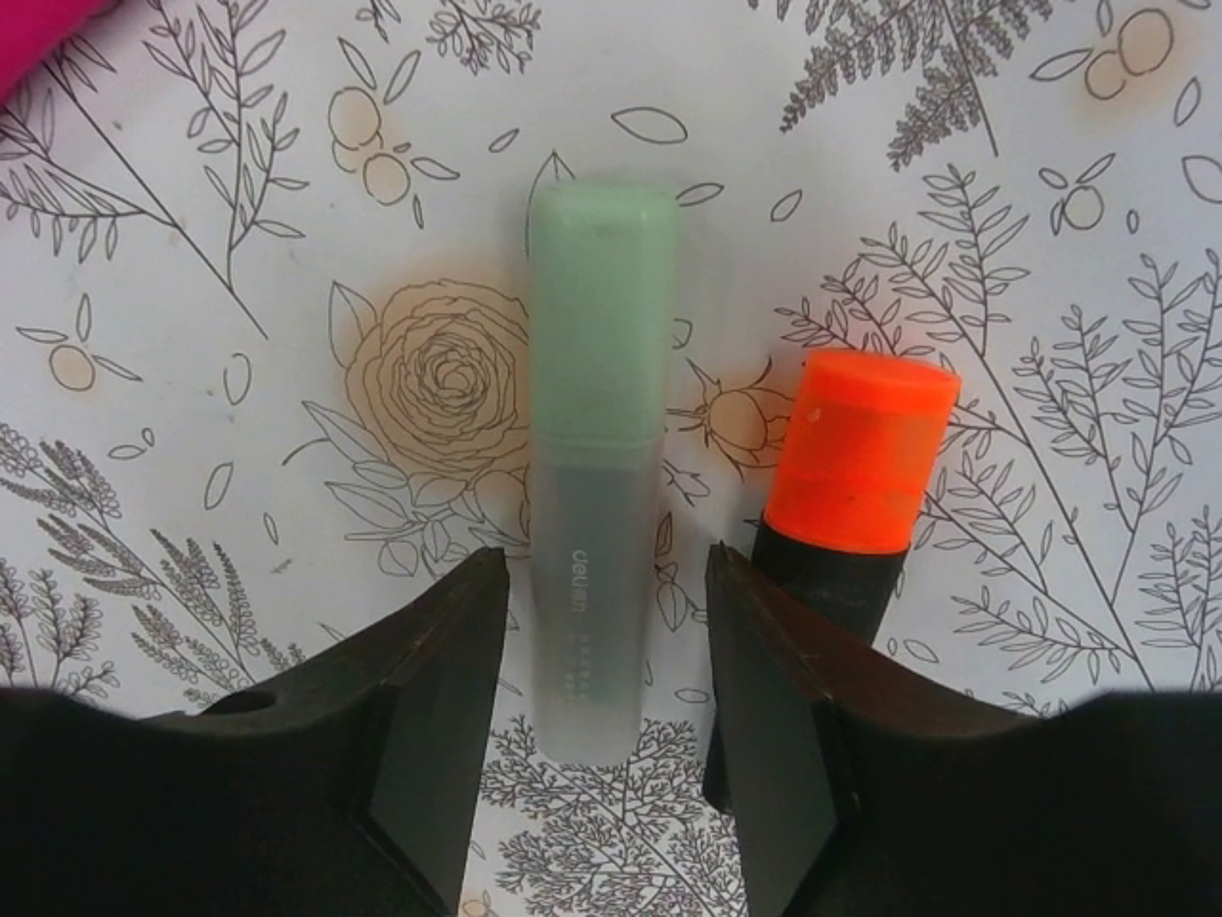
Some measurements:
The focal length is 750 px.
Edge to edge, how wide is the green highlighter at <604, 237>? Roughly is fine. 2 cm
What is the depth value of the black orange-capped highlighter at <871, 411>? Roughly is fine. 12 cm
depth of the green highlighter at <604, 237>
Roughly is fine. 11 cm
